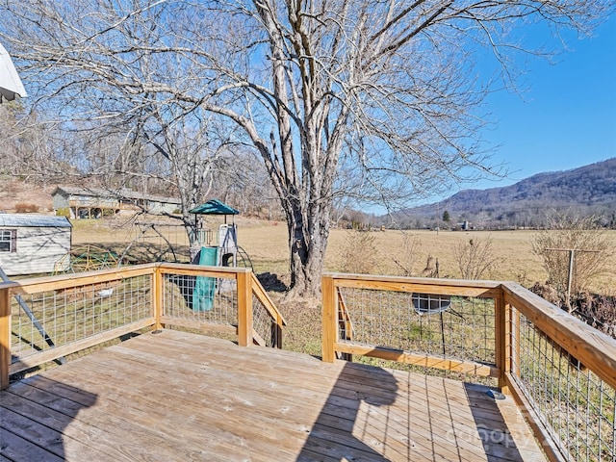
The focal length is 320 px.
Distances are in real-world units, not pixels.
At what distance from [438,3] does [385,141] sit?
278 cm

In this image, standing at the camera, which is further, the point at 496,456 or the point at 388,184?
the point at 388,184

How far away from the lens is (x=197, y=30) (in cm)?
596

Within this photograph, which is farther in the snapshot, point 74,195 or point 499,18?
point 74,195

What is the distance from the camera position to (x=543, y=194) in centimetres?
5578

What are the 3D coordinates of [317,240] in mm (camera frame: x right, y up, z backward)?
(206, -206, -7199)

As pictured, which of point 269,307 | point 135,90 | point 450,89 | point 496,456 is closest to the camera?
point 496,456

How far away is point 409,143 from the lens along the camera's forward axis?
5242 millimetres

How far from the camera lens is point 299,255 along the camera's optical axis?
7457mm

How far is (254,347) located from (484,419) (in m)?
2.14

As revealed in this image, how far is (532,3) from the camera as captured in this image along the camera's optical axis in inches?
216

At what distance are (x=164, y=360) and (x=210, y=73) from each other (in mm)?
4938

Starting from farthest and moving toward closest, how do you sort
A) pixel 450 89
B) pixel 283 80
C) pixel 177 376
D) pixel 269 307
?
pixel 283 80 → pixel 450 89 → pixel 269 307 → pixel 177 376

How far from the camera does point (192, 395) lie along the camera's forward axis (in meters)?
2.44

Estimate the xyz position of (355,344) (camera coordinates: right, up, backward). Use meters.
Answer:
(0.43, -1.03, -2.92)

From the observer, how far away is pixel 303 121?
22.4 feet

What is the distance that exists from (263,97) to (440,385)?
6459 mm

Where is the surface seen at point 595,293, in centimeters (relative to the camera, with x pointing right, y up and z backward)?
(676, -146, -753)

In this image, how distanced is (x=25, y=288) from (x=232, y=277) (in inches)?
66.9

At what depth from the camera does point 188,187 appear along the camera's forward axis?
8.95 metres

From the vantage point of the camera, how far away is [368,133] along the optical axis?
4590mm

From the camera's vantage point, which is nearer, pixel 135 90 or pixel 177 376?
pixel 177 376

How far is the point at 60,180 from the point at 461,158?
26.7 ft
